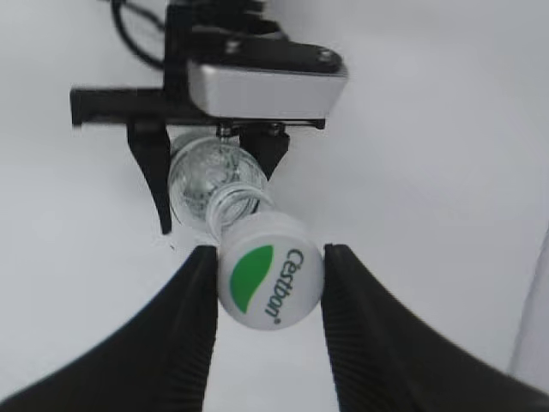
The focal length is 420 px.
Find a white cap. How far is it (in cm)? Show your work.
Location: (271, 265)
Edges: (271, 211), (271, 330)
Apparent size = 330 - 211 = 119 px
True size ≈ 3.2 cm
Distance from the camera = focal length × true size / apparent size = 420 × 3.2 / 119 = 11.3 cm
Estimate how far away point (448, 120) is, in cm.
40.7
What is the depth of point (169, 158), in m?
0.244
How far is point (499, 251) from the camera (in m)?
0.451
